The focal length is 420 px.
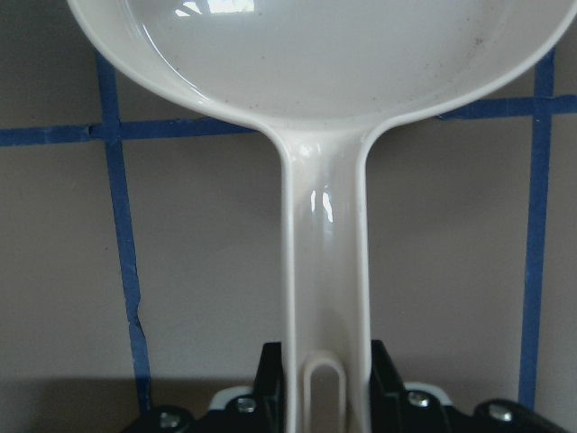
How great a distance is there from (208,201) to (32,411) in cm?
18.8

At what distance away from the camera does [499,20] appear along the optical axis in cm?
19.8

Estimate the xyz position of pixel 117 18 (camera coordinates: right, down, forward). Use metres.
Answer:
(-0.077, -0.089, 0.187)

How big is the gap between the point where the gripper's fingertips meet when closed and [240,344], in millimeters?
109

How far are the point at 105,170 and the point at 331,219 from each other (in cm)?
15.8

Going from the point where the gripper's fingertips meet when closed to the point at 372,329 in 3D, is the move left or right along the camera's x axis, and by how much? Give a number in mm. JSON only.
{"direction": "right", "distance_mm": 38}

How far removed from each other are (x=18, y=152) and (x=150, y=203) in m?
0.083

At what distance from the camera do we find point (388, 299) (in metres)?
0.248

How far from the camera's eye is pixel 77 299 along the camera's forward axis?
0.849ft

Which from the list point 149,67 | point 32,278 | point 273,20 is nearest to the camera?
point 149,67

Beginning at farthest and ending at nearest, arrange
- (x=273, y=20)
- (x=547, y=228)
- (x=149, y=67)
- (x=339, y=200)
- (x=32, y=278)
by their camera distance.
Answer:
(x=32, y=278), (x=547, y=228), (x=273, y=20), (x=149, y=67), (x=339, y=200)

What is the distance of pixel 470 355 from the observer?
0.825ft

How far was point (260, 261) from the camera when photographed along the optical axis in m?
0.248

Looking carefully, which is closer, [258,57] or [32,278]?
[258,57]

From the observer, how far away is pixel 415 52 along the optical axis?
8.14 inches

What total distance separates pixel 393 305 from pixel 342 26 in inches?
6.15

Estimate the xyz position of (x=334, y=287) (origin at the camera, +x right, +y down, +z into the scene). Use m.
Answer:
(0.015, 0.024, 0.143)

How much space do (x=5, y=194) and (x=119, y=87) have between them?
9.6cm

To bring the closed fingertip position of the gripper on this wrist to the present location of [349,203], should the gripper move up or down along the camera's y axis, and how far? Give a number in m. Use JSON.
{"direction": "up", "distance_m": 0.062}

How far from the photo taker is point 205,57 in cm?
21.0

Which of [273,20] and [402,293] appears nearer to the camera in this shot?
[273,20]

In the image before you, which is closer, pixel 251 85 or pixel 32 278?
pixel 251 85

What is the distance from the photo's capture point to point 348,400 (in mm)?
129

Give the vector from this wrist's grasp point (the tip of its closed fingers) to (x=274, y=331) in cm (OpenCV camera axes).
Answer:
(-2.1, 1.2, 9.5)

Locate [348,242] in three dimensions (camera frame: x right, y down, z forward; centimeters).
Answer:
(2.0, 0.9, 14.4)

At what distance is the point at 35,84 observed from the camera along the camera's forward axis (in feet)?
0.778

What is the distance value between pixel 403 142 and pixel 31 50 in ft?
0.703
